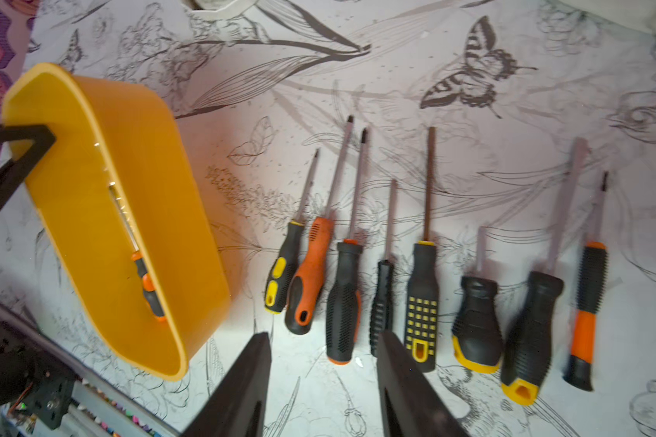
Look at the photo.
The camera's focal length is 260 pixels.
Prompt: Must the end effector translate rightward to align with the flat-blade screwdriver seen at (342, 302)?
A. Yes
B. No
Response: A

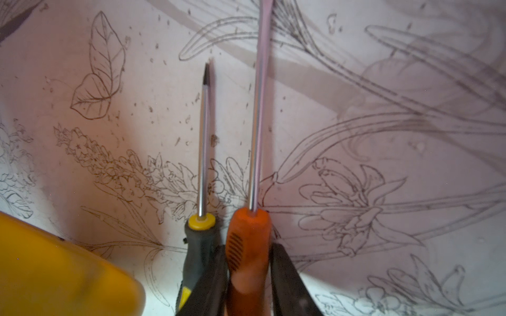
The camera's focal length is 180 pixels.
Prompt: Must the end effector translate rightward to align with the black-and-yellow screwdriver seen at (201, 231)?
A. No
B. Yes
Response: A

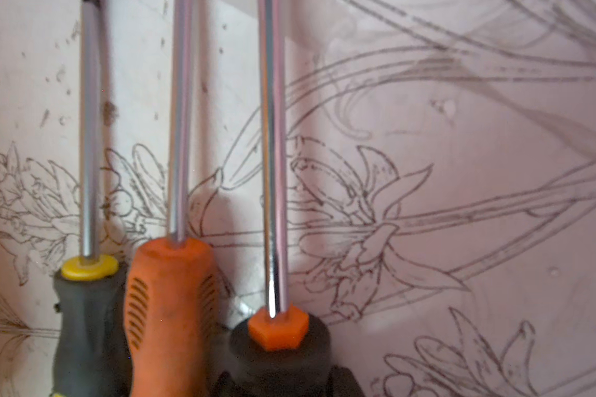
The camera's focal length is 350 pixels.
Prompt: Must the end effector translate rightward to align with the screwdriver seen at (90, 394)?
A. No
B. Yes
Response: A

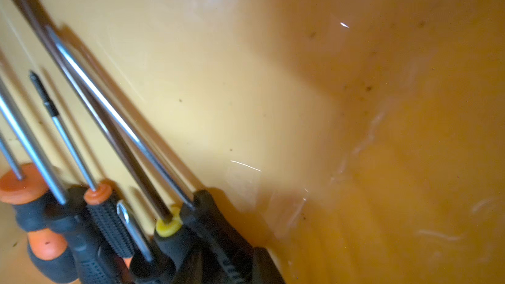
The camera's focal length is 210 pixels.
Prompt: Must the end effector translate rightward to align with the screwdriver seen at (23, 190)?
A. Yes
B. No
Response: B

